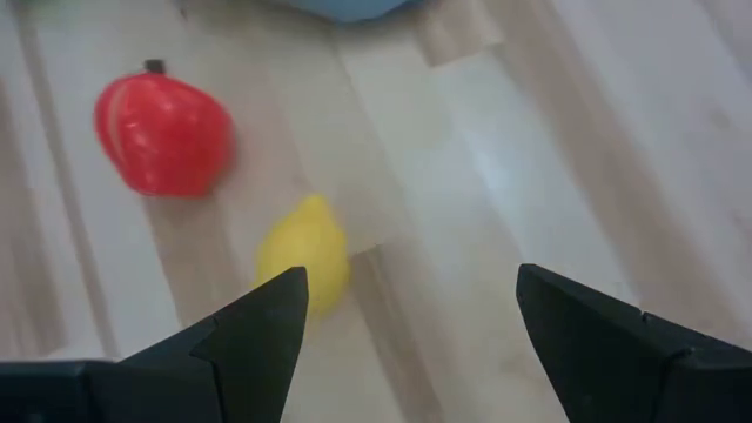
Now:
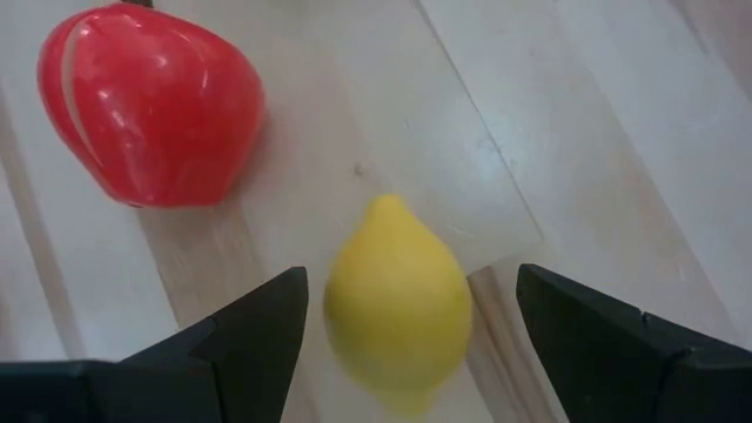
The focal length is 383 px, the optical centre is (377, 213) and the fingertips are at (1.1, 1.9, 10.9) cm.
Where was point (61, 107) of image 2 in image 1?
[107, 132]
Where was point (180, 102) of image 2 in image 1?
[177, 131]
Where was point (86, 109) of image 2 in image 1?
[121, 133]
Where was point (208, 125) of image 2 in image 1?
[195, 146]
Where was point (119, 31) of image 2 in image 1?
[144, 89]
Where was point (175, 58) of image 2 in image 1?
[176, 104]
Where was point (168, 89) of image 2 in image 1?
[171, 123]
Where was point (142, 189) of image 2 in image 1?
[152, 184]
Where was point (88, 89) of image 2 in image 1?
[123, 122]
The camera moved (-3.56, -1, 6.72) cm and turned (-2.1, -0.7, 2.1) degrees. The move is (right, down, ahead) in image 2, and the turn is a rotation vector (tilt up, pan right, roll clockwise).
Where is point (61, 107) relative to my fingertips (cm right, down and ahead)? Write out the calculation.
In image 1: (107, 132)
Lens distortion: small
Without the rotation = (107, 132) rotated by (2.1, 0.7, -2.1) degrees = (109, 128)
Disparity in x = 109 - 61 = 48 px
Pixels from centre = 109 - 377 = -268 px
Depth = (focal length * move right - pixels from centre * move ahead) / disparity = (383 * (-3.56) - (-268) * 6.72) / 48 = (-1363.48 - (-1800.96)) / 48 = 437.48 / 48 = 9.1 cm
Right of the camera = (x - centre x) * depth / focal length = (61 - 377) * 9.1 / 383 = -7.5 cm
Down from the camera = (y - centre y) * depth / focal length = (107 - 213) * 9.1 / 383 = -2.5 cm
From the fingertips = (right, down, depth) - fingertips = (-7.5, -2.5, 9.1) - (1.1, 1.9, 10.9) = (-8.6, -4.4, -1.8) cm
Between the fingers? no
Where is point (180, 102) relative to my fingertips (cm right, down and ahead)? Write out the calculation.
In image 1: (177, 131)
Lens distortion: small
Without the rotation = (177, 131) rotated by (2.1, 0.7, -2.1) degrees = (178, 124)
Disparity in y = 124 - 102 = 22 px
Pixels from centre = 124 - 213 = -89 px
Depth = (focal length * move down - pixels from centre * move ahead) / disparity = (383 * (-1) - (-89) * 6.72) / 22 = (-383 - (-598.08)) / 22 = 215.08 / 22 = 9.8 cm
Right of the camera = (x - centre x) * depth / focal length = (180 - 377) * 9.8 / 383 = -5.0 cm
Down from the camera = (y - centre y) * depth / focal length = (102 - 213) * 9.8 / 383 = -2.8 cm
From the fingertips = (right, down, depth) - fingertips = (-5.0, -2.8, 9.8) - (1.1, 1.9, 10.9) = (-6.1, -4.7, -1.1) cm
Between the fingers? no
